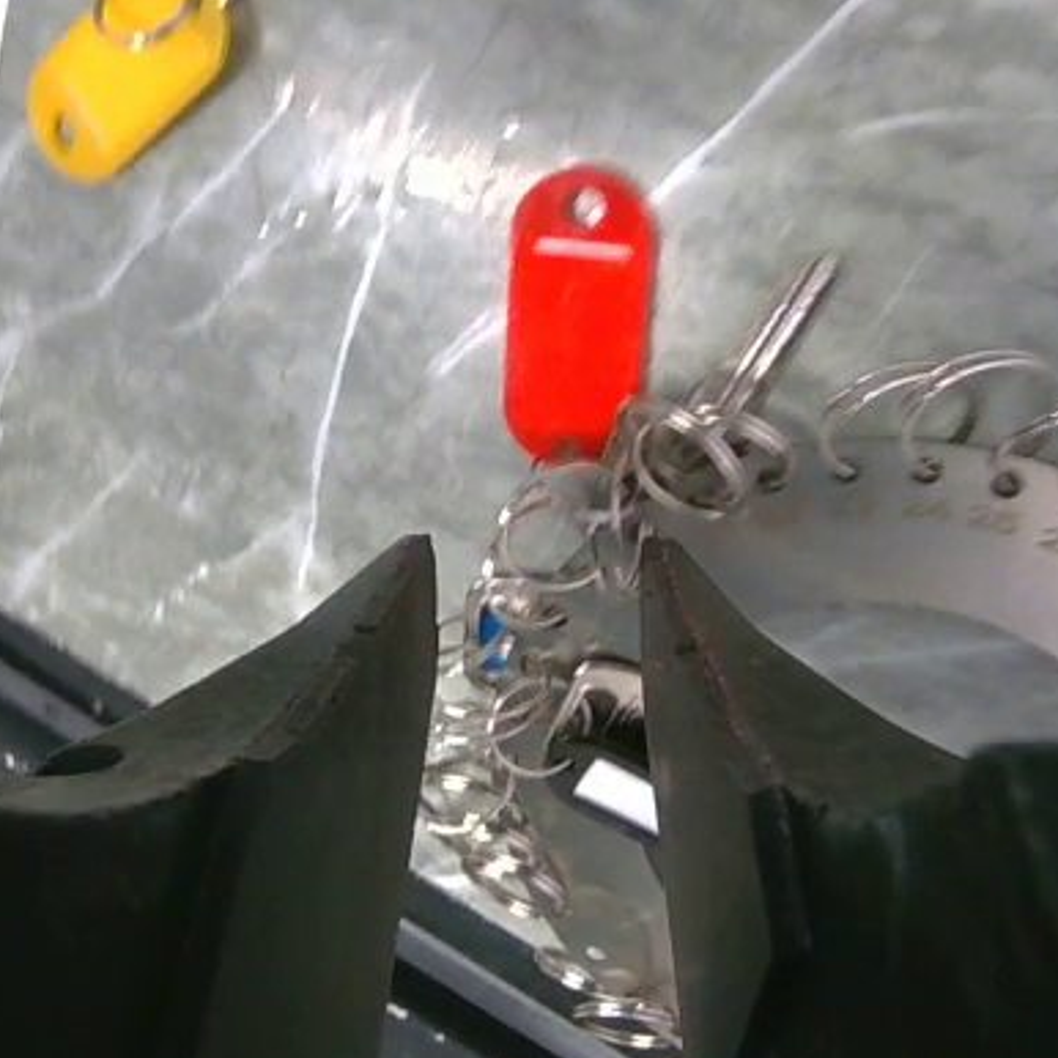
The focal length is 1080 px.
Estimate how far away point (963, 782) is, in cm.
3.6
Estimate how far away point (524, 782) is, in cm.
20.4
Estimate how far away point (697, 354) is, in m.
0.168
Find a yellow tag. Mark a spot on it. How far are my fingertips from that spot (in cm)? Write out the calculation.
Where the fingertips would meet: at (532, 564), depth ≈ 14.9 cm
Yellow tag: at (141, 58), depth ≈ 17.2 cm
Forward = object depth - fingertip depth = 17.2 - 14.9 = 2.3 cm
Right of the fingertips ≈ -6.4 cm
Down from the fingertips ≈ -7.8 cm
Distance = √(forward² + right² + down²) = √(2.3² + (-6.4)² + (-7.8)²) = 10.3 cm
